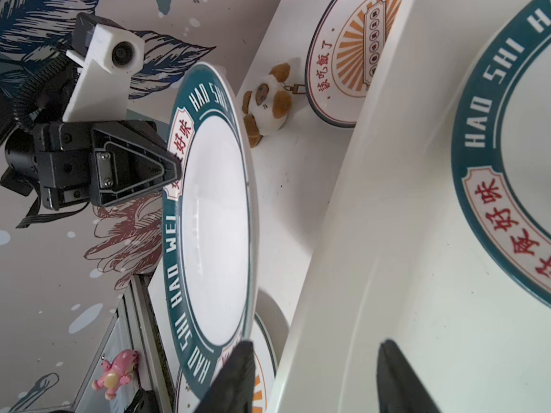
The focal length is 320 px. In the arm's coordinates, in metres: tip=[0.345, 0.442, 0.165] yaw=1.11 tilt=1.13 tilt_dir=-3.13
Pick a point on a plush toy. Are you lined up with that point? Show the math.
Plush toy: at (267, 101)
Spot straight below the gripper: (481, 348)
Offset right in the picture: about -0.164 m
Offset up in the picture: about 0.234 m
Picture right, in the arm's axes = (cos(yaw), sin(yaw)) = (cos(1.11), sin(1.11)) = (0.445, 0.896)
Picture up, in the arm's axes = (-sin(yaw), cos(yaw)) = (-0.896, 0.445)
Move = offset right * picture right + offset up * picture up = -0.164 * (0.445, 0.896) + 0.234 * (-0.896, 0.445) = (-0.283, -0.043) m
Goal = tip + move = (0.345, 0.442) + (-0.283, -0.043) = (0.062, 0.399) m
Length of the move = sqrt((-0.283)^2 + (-0.043)^2) = 0.286 m
Lined up (within 0.02 m)? 0.286 >= 0.02, so no
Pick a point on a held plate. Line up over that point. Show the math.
Held plate: at (214, 228)
Spot straight below the gripper: (481, 348)
Offset right in the picture: about -0.127 m
Offset up in the picture: about 0.072 m
Picture right, in the arm's axes = (cos(yaw), sin(yaw)) = (cos(1.11), sin(1.11)) = (0.445, 0.896)
Picture up, in the arm's axes = (-sin(yaw), cos(yaw)) = (-0.896, 0.445)
Move = offset right * picture right + offset up * picture up = -0.127 * (0.445, 0.896) + 0.072 * (-0.896, 0.445) = (-0.121, -0.082) m
Goal = tip + move = (0.345, 0.442) + (-0.121, -0.082) = (0.224, 0.360) m
Length of the move = sqrt((-0.121)^2 + (-0.082)^2) = 0.146 m
Lined up already (within 0.02 m)? 0.146 >= 0.02, so no
